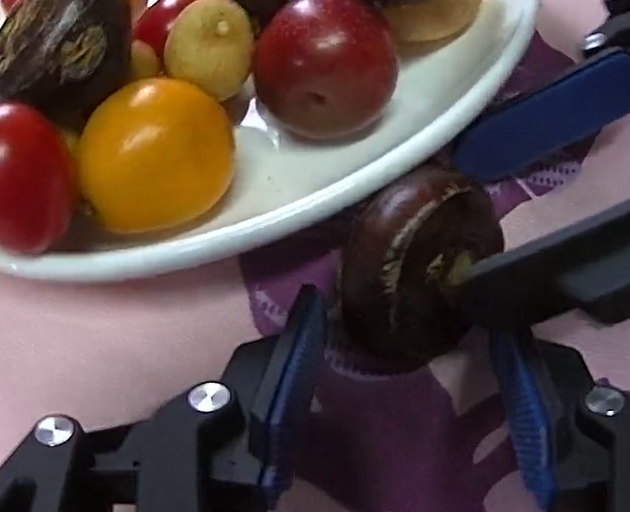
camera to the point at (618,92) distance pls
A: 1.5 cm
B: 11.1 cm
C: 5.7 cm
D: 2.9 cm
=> B
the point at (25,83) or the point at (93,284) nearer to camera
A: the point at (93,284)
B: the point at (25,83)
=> B
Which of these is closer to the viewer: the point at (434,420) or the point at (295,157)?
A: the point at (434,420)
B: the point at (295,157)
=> A
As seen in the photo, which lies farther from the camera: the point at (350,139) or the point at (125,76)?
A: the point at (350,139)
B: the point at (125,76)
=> A
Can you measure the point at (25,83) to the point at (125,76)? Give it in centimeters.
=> 2.6 cm
